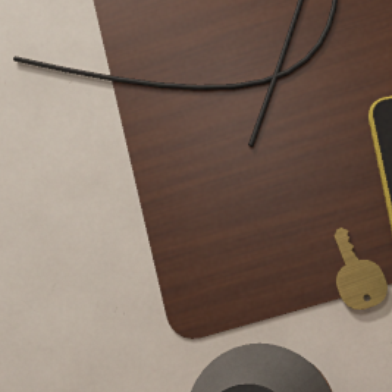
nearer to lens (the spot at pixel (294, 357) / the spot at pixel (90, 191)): the spot at pixel (294, 357)
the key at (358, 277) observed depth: 353 millimeters
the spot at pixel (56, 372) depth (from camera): 378 millimeters
